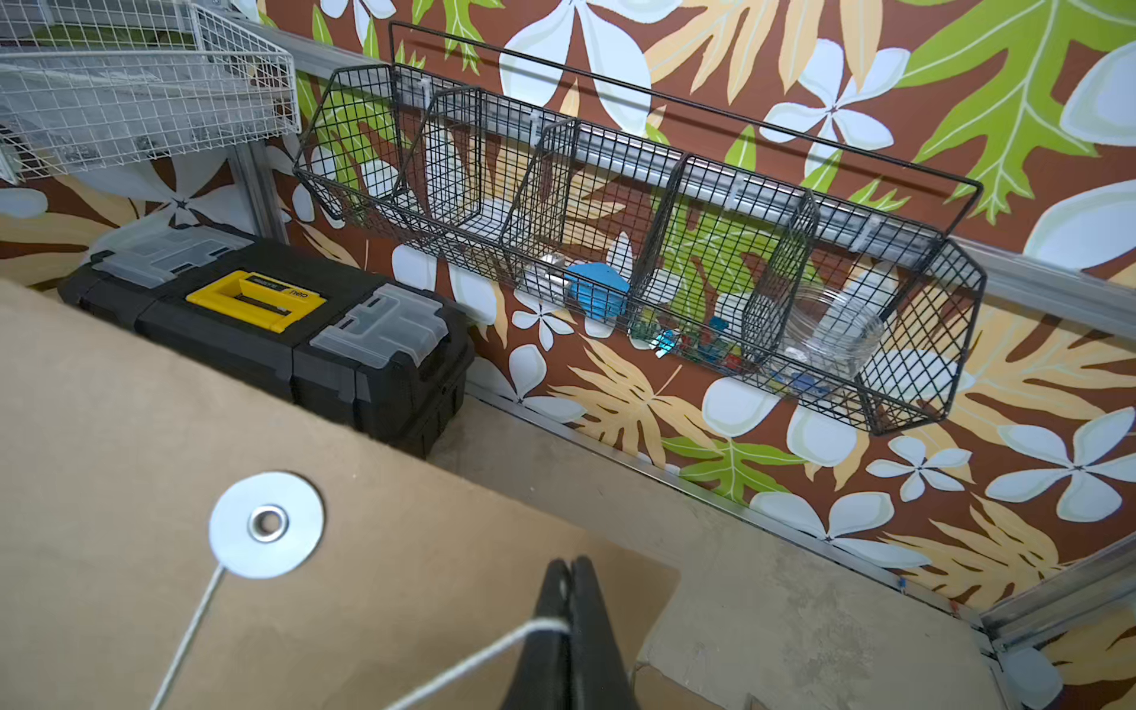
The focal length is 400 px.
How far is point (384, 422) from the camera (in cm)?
40.8
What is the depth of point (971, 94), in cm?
30.6
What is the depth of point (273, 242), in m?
0.534
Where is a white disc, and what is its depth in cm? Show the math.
Position in the image: (258, 553)
Edge pixels: (266, 473), (266, 577)
Size in pixels = 577 - 473 = 104 px
True size ≈ 2.4 cm
Depth = focal length * true size / size in pixels = 400 * 2.4 / 104 = 9.2 cm
